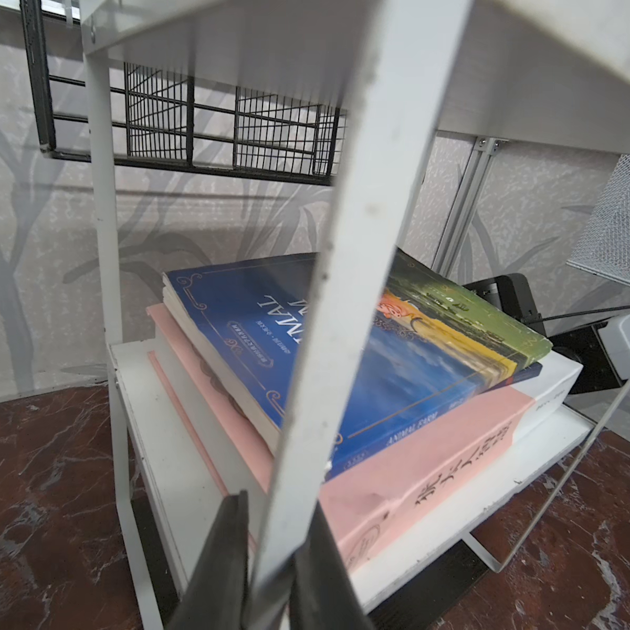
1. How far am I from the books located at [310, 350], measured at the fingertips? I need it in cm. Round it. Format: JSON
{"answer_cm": 6}
